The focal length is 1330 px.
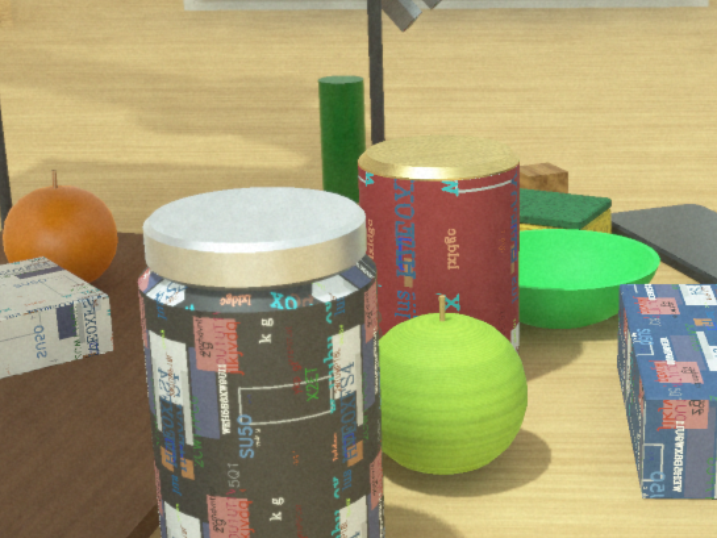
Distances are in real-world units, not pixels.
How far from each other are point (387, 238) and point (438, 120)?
63.1 centimetres

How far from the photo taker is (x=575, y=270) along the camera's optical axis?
29.38 inches

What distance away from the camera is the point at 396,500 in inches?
20.53

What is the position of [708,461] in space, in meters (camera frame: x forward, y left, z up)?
(0.505, -0.134, -0.074)

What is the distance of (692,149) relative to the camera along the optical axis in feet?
3.520

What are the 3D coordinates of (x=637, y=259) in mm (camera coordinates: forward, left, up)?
(721, -152, 5)

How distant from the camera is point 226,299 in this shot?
0.404 metres

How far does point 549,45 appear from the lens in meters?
1.616

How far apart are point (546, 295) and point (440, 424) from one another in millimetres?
170

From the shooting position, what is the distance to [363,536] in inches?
17.45

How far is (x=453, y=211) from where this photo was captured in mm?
579

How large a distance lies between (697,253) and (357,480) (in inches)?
16.13

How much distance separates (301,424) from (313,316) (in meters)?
0.035

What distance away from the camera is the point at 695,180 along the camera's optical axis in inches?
38.44

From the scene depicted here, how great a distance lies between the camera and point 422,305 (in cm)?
59.4

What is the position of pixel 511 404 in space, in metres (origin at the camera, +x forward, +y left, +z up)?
(0.517, -0.059, -0.053)
